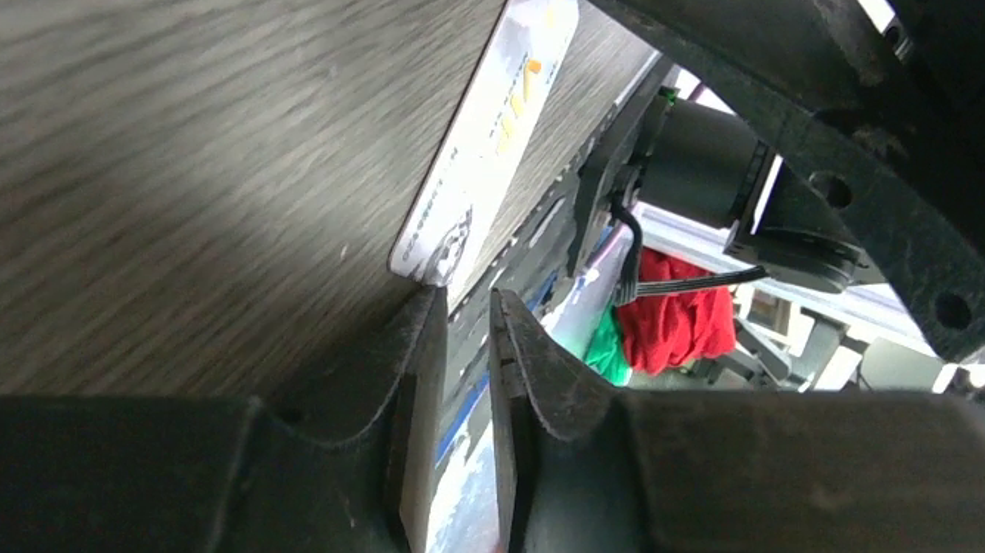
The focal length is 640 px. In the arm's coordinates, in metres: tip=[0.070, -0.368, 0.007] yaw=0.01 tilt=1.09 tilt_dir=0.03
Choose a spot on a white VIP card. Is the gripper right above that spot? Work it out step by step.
White VIP card: at (459, 201)
Spot straight below the gripper: (436, 287)
Error right in the image ≈ 0.013 m
Error up in the image ≈ 0.017 m
Image right, in the arm's axes = (cos(yaw), sin(yaw)) = (cos(0.01), sin(0.01)) = (1.000, 0.010)
Image up, in the arm's axes = (-sin(yaw), cos(yaw)) = (-0.010, 1.000)
Move = error right × image right + error up × image up = 0.013 × (1.000, 0.010) + 0.017 × (-0.010, 1.000) = (0.013, 0.017) m
New position = tip + move = (0.070, -0.368) + (0.013, 0.017) = (0.083, -0.351) m
Distance to move = √(0.013² + 0.017²) = 0.021 m
Lined up (within 0.02 m)? 0.021 ≥ 0.02, so no
